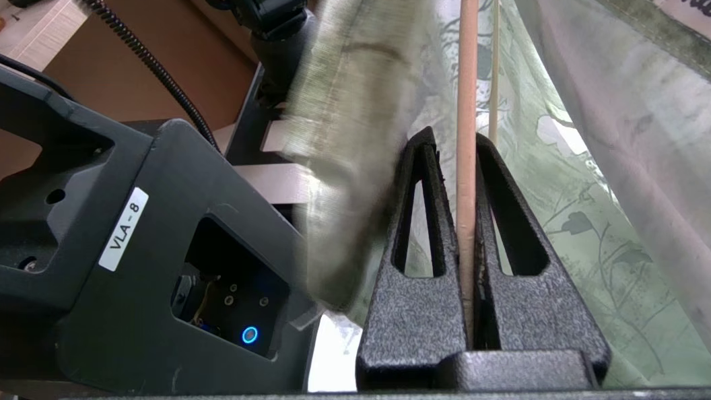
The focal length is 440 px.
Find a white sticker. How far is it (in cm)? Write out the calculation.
Position in the image: (123, 227)
Endpoints: (105, 268), (143, 191)
Apparent span = √((143 - 105)² + (268 - 191)²) = 86 px
Actual span ≈ 4.1 cm
Distance = focal length · actual span / apparent span = 440 · 4.1 / 86 = 21.0 cm
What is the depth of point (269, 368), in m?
0.34
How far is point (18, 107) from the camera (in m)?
0.20
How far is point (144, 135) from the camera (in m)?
0.23
